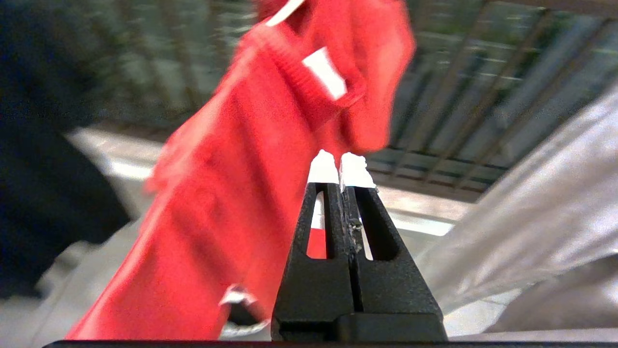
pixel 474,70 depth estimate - 82.4 cm
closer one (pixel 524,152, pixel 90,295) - pixel 524,152
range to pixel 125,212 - 84.9 cm
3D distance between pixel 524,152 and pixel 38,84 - 130.6 cm
